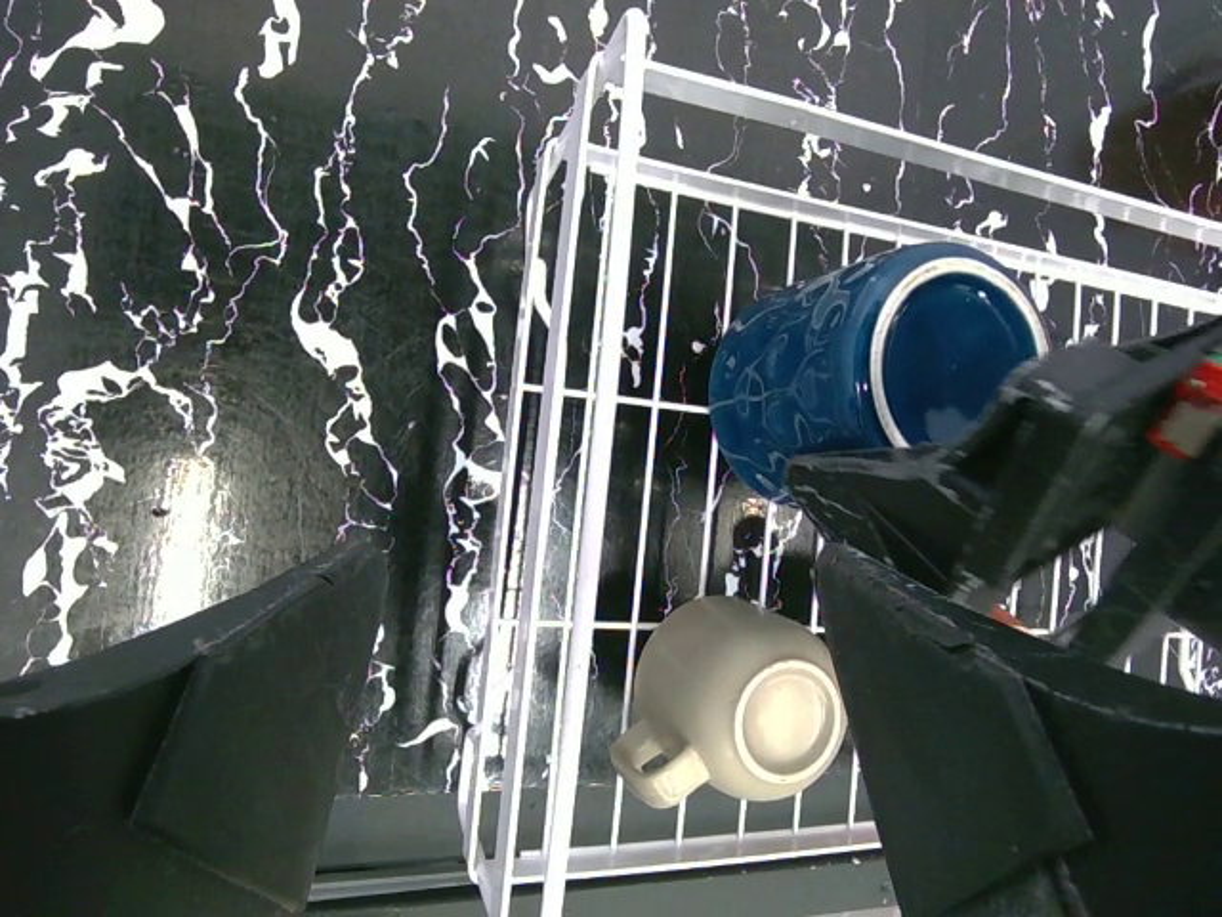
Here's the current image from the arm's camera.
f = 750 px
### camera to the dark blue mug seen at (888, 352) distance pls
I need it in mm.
222 millimetres

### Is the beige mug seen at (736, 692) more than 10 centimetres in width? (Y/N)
N

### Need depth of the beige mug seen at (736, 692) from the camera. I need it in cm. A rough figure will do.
23 centimetres

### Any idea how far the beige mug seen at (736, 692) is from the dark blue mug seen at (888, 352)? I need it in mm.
114 millimetres

